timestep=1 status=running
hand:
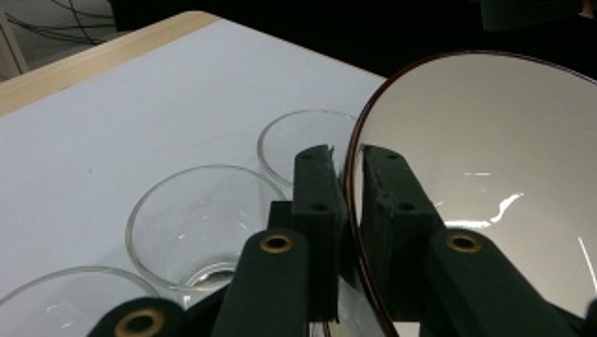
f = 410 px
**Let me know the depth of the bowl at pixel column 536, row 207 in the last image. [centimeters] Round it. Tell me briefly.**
Roughly 17 cm.

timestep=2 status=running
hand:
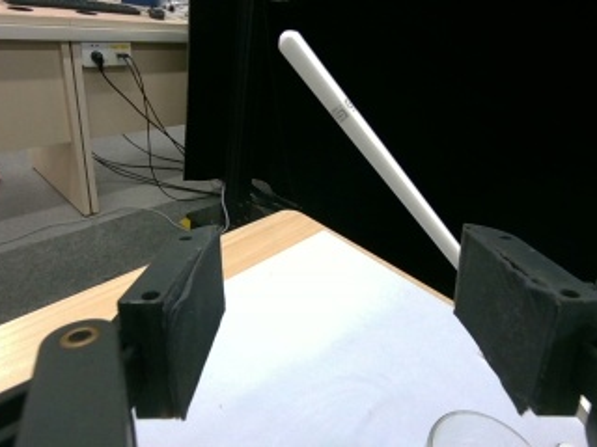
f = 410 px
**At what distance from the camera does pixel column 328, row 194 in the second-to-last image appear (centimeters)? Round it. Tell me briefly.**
About 8 cm from the camera.

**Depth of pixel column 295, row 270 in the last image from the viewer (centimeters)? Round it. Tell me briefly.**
Close to 50 cm.

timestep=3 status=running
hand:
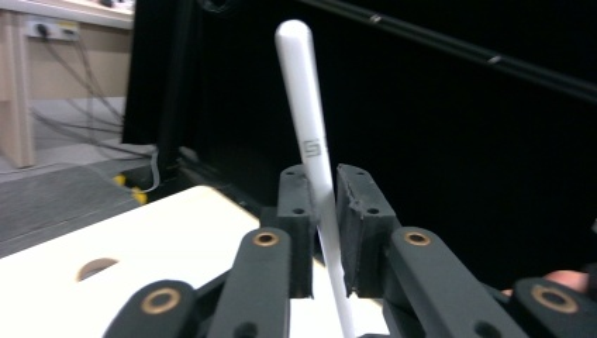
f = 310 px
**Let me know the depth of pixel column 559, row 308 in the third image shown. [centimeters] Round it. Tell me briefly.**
Maybe 7 cm.

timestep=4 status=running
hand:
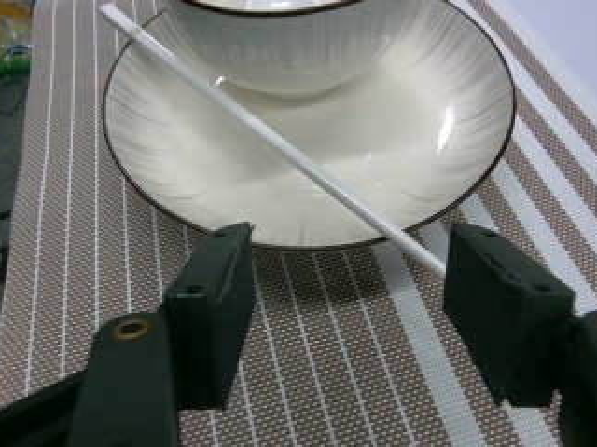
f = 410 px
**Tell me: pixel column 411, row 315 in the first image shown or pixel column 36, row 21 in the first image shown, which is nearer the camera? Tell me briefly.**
Pixel column 411, row 315 in the first image shown is closer.

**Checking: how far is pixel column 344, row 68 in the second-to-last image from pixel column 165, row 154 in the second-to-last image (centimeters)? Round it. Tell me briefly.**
It's about 97 cm.

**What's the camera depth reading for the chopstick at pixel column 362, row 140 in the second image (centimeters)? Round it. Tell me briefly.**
It's 14 cm away.

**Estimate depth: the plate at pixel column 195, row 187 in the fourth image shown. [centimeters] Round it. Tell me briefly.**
18 cm.

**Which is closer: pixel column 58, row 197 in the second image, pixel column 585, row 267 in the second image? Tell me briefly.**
Pixel column 585, row 267 in the second image, it seems.

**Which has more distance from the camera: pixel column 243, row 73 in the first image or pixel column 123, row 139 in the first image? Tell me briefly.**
It would be pixel column 243, row 73 in the first image.

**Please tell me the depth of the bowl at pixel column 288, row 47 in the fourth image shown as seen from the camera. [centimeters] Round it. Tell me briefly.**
I'd estimate 15 cm.

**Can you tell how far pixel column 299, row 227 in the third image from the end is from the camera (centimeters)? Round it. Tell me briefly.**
62 cm.

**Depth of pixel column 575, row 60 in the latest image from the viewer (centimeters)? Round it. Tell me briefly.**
The camera is 23 cm from pixel column 575, row 60 in the latest image.

